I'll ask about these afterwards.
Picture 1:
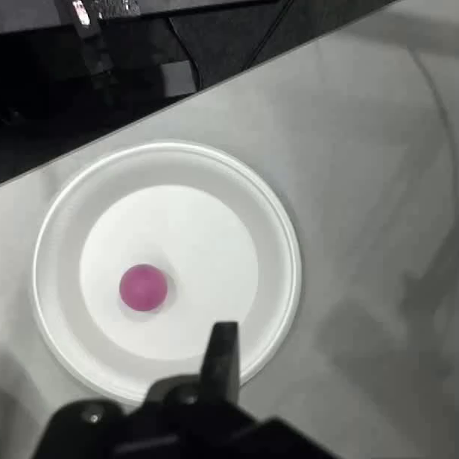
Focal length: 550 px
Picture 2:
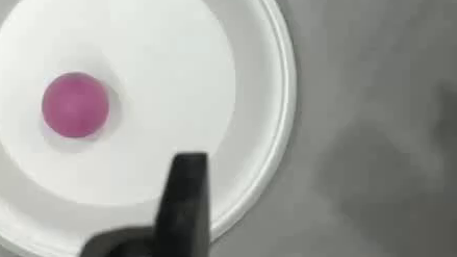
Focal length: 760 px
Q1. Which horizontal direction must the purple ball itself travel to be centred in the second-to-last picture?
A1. right

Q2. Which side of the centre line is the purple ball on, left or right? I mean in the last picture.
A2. left

